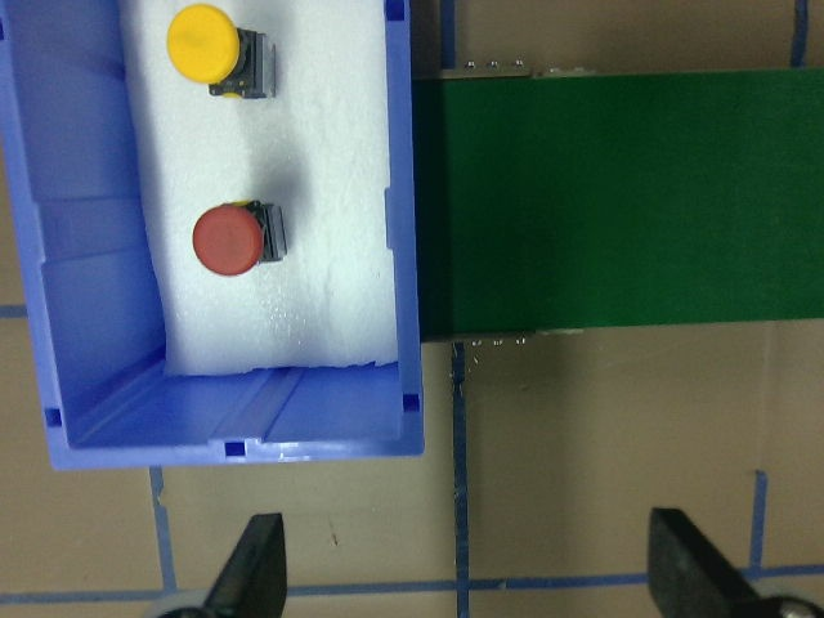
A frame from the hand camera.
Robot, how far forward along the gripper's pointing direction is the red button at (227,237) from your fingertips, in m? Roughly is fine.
0.18 m
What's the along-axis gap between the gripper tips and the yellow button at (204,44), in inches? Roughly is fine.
7 in
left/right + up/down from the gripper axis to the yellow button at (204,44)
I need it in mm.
left by 124 mm, up by 179 mm
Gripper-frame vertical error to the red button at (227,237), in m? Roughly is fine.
up by 0.08 m
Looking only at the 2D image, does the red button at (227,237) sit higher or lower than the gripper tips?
higher
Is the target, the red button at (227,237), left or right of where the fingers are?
left
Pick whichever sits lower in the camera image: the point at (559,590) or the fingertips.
the point at (559,590)
